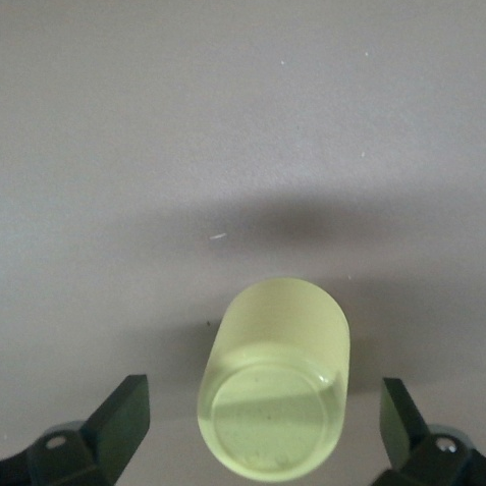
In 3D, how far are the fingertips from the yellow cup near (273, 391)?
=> The yellow cup near (273, 391) is located 2.0 cm from the end effector's fingertips.
